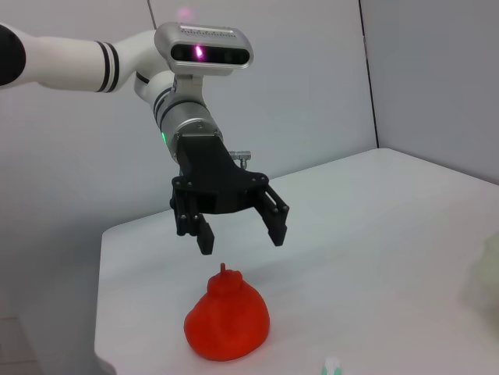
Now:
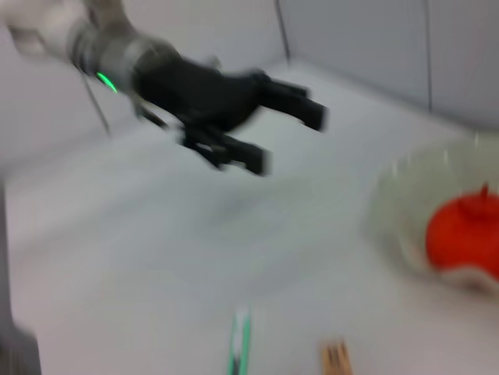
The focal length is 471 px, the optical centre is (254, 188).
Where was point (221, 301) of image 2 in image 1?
[308, 351]
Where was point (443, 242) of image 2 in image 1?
out of view
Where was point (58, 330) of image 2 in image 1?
[138, 363]
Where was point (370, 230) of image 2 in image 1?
[474, 300]
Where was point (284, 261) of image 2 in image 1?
[377, 321]
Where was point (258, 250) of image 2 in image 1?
[348, 309]
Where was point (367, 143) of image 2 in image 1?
[466, 224]
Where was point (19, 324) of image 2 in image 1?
[100, 355]
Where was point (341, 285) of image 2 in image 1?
[443, 348]
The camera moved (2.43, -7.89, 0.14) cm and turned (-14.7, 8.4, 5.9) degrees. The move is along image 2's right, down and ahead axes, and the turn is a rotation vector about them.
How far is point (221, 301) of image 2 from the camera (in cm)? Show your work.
Match in image 1: (308, 351)
Lens distortion: small
Corrected for the turn = (308, 351) rotated by (14.7, -8.4, -5.9) degrees = (247, 221)
Shift in y = 221 − 301 = -80 px
Pixels from centre = 221 − 188 = 33 px
Depth = (focal length × move down − pixels from centre × move ahead) ÷ shift = (471 × (-7.89) − 33 × 0.14) ÷ (-80) = (-3716.19 − 4.62) ÷ (-80) = -3720.81 ÷ (-80) = 46.5 cm
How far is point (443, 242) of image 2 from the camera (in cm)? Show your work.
Match in image 1: out of view, so can't triangulate
Depth ≈ 40.7 cm
